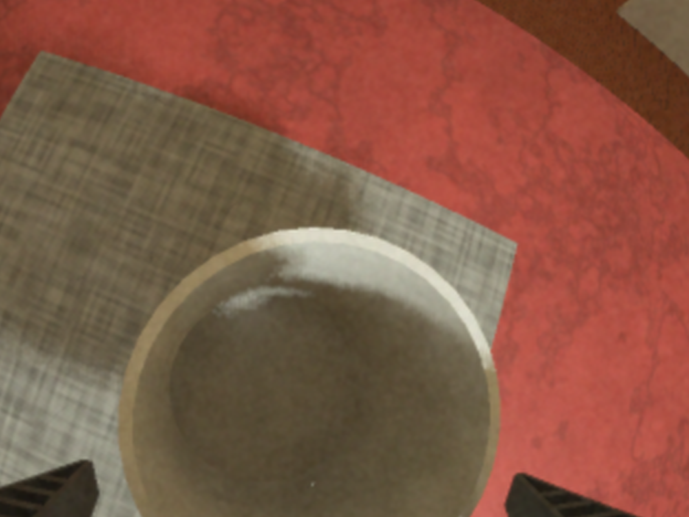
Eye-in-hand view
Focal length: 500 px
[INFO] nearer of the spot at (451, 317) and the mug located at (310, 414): spot at (451, 317)
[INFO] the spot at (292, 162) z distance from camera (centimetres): 22.8
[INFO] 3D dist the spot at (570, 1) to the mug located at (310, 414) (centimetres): 189.8
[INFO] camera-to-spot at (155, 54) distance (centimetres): 22.0
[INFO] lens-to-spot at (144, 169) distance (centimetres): 20.8
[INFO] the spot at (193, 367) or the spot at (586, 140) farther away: spot at (586, 140)
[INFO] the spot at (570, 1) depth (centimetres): 155.4
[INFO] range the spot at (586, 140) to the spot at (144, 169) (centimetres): 25.7
